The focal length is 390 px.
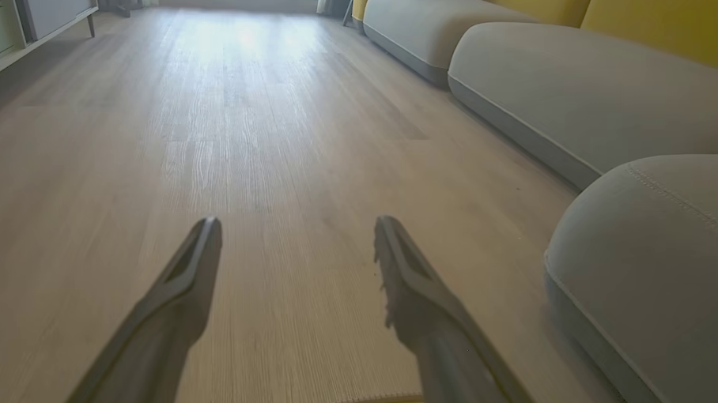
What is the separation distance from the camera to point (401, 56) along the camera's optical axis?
2.207 metres

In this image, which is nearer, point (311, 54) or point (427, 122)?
point (427, 122)

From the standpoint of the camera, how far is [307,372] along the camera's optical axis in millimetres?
628

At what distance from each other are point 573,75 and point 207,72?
150.2cm

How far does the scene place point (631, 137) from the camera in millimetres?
1034

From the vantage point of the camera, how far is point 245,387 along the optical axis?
590 mm

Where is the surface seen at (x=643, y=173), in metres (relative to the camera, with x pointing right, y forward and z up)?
(0.410, 0.605, 0.042)

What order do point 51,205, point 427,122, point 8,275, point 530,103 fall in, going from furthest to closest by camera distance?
point 427,122 > point 530,103 > point 51,205 > point 8,275

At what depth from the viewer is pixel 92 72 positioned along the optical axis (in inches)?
63.65

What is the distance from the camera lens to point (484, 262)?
0.918 m

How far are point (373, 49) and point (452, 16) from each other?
785 mm

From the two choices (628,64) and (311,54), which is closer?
(628,64)

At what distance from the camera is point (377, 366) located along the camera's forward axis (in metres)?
0.660

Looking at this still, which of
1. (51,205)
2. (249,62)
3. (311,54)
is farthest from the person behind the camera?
(311,54)

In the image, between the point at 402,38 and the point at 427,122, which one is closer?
the point at 427,122

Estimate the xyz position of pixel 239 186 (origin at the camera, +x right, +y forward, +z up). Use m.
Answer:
(-0.326, 1.027, 0.039)

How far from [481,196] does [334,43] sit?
5.901 ft

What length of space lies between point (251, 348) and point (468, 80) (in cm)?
140.6

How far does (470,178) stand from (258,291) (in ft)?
2.497

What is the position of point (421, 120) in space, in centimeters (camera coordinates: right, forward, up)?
(24.3, 158.5, 32.6)

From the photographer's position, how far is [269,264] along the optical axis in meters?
0.809

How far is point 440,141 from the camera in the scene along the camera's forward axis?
1.436 metres

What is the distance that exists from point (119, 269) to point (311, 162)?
2.045ft
